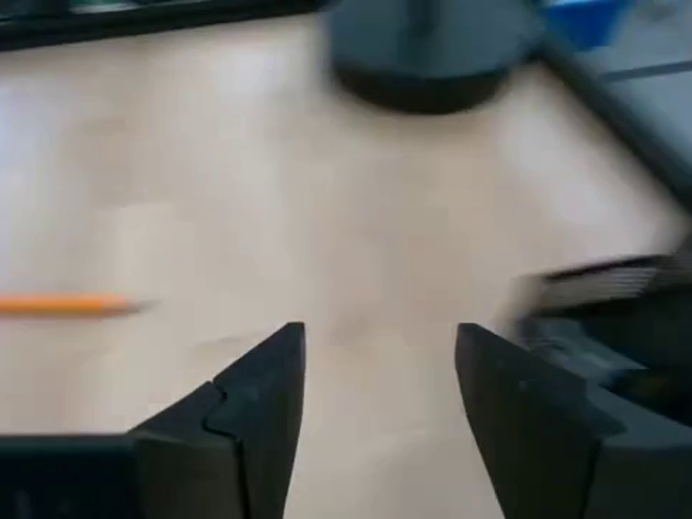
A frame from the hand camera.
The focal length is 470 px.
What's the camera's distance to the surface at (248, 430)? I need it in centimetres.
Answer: 6.1 centimetres
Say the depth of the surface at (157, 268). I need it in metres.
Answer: 0.228 metres
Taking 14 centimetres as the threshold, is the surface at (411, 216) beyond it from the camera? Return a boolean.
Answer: true
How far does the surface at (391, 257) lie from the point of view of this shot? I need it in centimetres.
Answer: 23.2 centimetres
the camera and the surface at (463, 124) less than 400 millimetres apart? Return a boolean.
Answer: true
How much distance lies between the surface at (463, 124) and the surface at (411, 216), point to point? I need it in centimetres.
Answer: 9.1 centimetres
